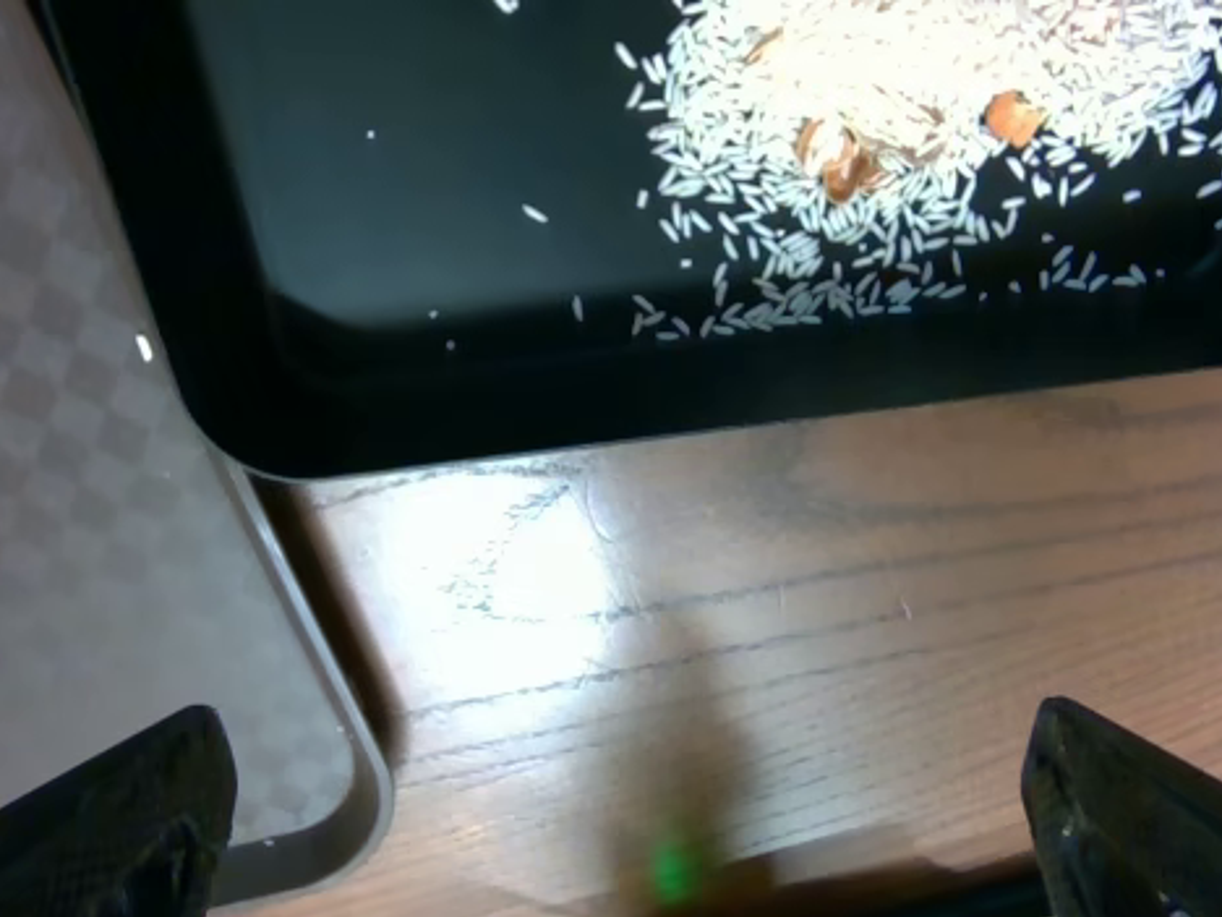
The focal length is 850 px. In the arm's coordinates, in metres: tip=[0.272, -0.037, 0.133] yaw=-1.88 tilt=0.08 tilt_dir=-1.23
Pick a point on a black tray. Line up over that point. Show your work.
Black tray: pixel (314, 233)
Going straight down, the gripper lands at: (582, 447)
Error right in the image ≈ -0.064 m
Error up in the image ≈ 0.044 m
Image right, in the arm's axes = (cos(yaw), sin(yaw)) = (cos(-1.88), sin(-1.88)) = (-0.304, -0.953)
Image up, in the arm's axes = (-sin(yaw), cos(yaw)) = (0.953, -0.304)
Move = error right × image right + error up × image up = -0.064 × (-0.304, -0.953) + 0.044 × (0.953, -0.304) = (0.061, 0.048) m
New position = tip + move = (0.272, -0.037) + (0.061, 0.048) = (0.333, 0.011) m
Length of the move = √(0.061² + 0.048²) = 0.078 m
Lined up before moving (within 0.02 m)? 0.078 ≥ 0.02, so no
